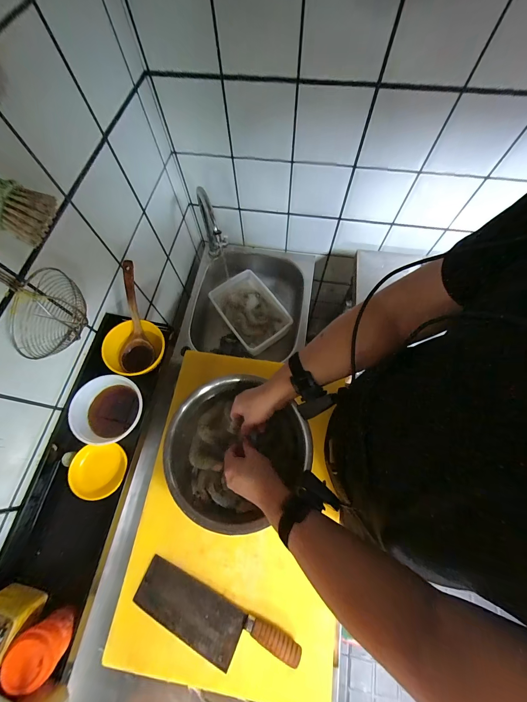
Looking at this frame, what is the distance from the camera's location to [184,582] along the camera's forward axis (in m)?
0.49

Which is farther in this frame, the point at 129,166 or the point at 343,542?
the point at 129,166

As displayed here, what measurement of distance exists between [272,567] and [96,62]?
3.339 feet

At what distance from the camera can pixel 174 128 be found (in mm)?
631

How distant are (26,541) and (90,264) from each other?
0.47 metres

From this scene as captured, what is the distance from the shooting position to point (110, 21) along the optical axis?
46.6 cm

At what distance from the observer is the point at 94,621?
0.50m

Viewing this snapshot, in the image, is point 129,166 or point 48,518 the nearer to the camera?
point 48,518

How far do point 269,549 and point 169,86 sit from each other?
97.7cm

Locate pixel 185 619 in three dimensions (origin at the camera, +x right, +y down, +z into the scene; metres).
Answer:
(-0.140, 0.481, 0.473)

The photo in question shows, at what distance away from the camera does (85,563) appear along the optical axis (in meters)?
0.45

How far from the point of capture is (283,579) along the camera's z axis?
19.20 inches

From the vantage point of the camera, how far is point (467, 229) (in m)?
0.71

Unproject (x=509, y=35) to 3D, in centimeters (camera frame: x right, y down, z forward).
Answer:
(38.1, -48.8, 41.0)

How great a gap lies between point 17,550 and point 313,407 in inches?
20.18

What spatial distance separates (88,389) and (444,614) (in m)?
0.55

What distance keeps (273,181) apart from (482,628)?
2.863 ft

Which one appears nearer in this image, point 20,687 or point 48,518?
point 20,687

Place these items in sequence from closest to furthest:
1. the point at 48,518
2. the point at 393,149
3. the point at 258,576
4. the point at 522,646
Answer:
the point at 522,646 < the point at 48,518 < the point at 258,576 < the point at 393,149

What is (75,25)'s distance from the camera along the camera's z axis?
461mm

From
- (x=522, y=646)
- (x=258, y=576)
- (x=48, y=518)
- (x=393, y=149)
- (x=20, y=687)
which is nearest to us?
(x=522, y=646)

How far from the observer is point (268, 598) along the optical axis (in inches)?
18.76

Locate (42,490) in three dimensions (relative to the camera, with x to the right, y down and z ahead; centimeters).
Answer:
(-37.5, 23.7, 44.9)
